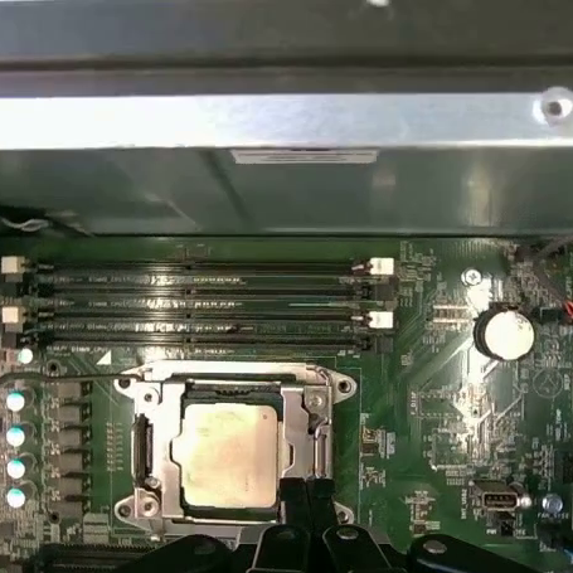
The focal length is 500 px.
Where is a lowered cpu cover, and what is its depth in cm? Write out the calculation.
Pixel: (159, 443)
Opposite edges: (131, 449), (331, 453)
Span in the image = √((331 − 131)² + (453 − 449)²) = 200 px
Actual span ≈ 8.3 cm
Depth = focal length × actual span ÷ span in the image = 500 × 8.3 ÷ 200 = 20.8 cm
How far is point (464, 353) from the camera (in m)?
0.21
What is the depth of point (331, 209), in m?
0.16
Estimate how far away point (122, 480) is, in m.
0.22
